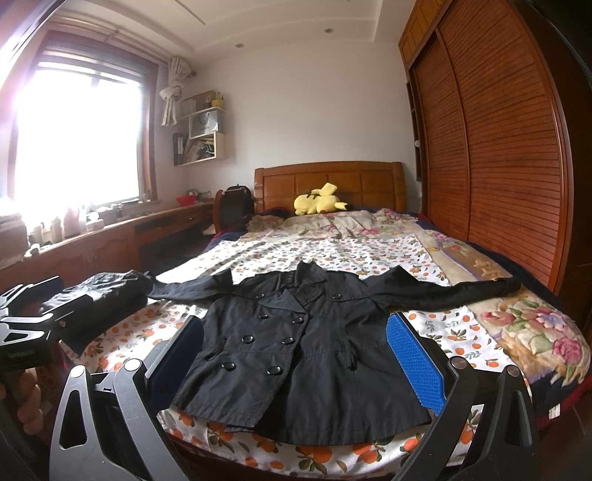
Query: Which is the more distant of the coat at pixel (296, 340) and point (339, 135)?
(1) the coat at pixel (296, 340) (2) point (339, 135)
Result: (2) point (339, 135)
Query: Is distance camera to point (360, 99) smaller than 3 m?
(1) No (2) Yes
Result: (2) Yes
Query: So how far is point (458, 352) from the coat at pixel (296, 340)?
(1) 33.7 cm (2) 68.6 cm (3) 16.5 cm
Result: (1) 33.7 cm
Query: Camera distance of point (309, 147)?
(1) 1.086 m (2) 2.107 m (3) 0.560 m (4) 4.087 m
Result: (2) 2.107 m
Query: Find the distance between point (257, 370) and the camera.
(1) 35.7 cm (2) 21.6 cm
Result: (1) 35.7 cm
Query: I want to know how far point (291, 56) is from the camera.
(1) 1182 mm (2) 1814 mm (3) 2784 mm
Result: (2) 1814 mm
